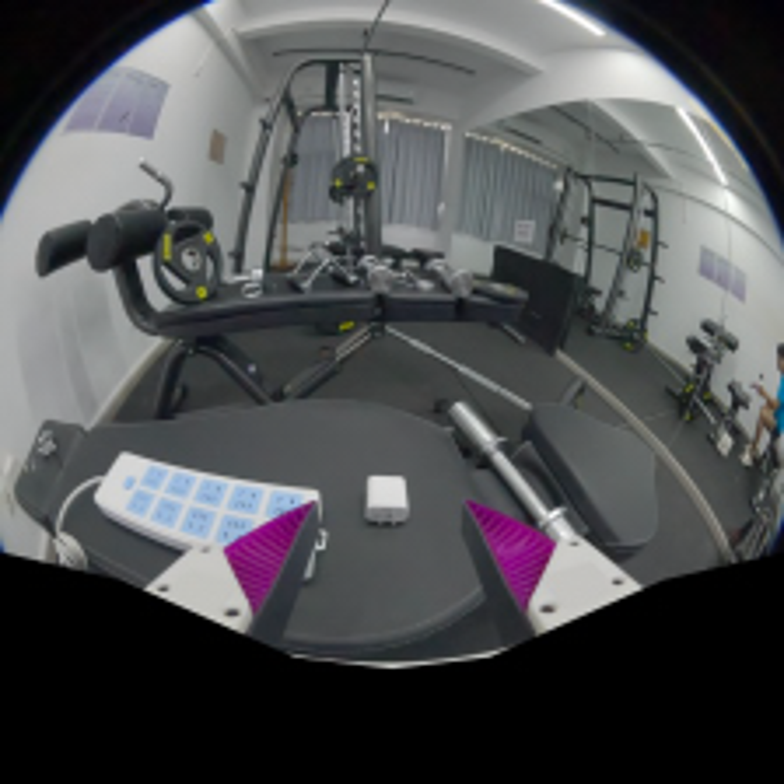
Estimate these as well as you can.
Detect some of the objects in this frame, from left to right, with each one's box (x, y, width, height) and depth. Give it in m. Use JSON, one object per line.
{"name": "white blue power strip", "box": [94, 452, 228, 98], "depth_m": 0.249}
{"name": "black weight plate", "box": [154, 220, 70, 84], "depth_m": 0.631}
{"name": "gray curtain", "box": [290, 116, 154, 115], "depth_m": 3.514}
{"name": "white power adapter", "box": [364, 476, 46, 49], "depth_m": 0.310}
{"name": "silver dumbbell bar", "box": [448, 402, 130, 140], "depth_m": 0.498}
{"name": "gray curtain", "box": [458, 136, 102, 120], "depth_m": 3.907}
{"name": "black flat panel", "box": [494, 245, 87, 109], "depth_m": 2.119}

